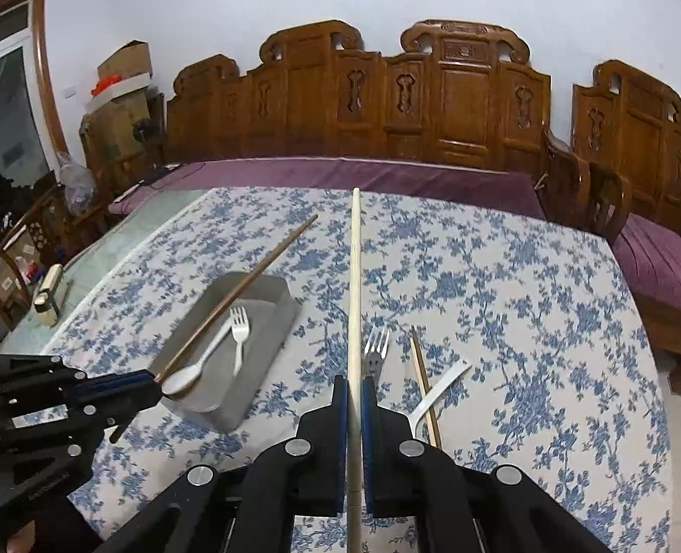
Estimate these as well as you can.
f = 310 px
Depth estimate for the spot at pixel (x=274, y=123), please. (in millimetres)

1405 mm

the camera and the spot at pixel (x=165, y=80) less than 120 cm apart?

nope

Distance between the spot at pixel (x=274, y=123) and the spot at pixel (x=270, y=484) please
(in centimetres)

160.5 cm

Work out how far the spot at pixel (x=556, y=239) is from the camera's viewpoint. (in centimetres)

52.6 cm

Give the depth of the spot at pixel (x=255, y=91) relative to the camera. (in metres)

1.372 m

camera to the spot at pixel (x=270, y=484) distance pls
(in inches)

2.4 in

